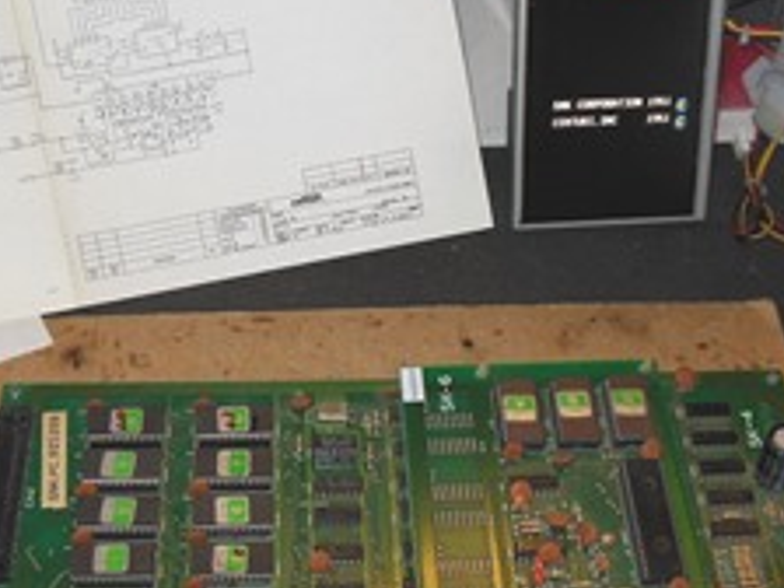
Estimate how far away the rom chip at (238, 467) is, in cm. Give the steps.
Edge pixels: (194, 464), (272, 464)
Actual size: about 3.3 cm
Size in pixels = 272 - 194 = 78 px
Focal length: about 1130 px
Depth = focal length * actual size / size in pixels = 1130 * 3.3 / 78 = 47.8 cm
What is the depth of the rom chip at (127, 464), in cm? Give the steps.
Edge pixels: (81, 464), (162, 464)
Actual size: about 3.4 cm
Size in pixels = 162 - 81 = 81 px
Depth = focal length * actual size / size in pixels = 1130 * 3.4 / 81 = 47.4 cm
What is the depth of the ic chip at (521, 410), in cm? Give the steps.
Edge pixels: (517, 380), (524, 449)
Actual size: about 3.0 cm
Size in pixels = sqrt((524 - 517)^2 + (449 - 380)^2) = 69 px
Depth = focal length * actual size / size in pixels = 1130 * 3.0 / 69 = 49.1 cm
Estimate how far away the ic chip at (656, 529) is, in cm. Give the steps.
Edge pixels: (639, 457), (664, 585)
Actual size: about 5.0 cm
Size in pixels = sqrt((664 - 639)^2 + (585 - 457)^2) = 130 px
Depth = focal length * actual size / size in pixels = 1130 * 5.0 / 130 = 43.5 cm
